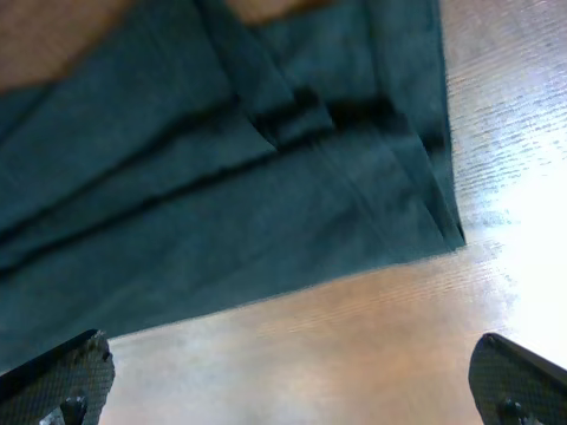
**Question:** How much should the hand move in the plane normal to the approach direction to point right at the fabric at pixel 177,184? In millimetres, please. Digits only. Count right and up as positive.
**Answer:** [-56, +5]

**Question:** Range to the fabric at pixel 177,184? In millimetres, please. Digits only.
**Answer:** 186

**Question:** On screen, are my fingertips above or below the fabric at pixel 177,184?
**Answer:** below

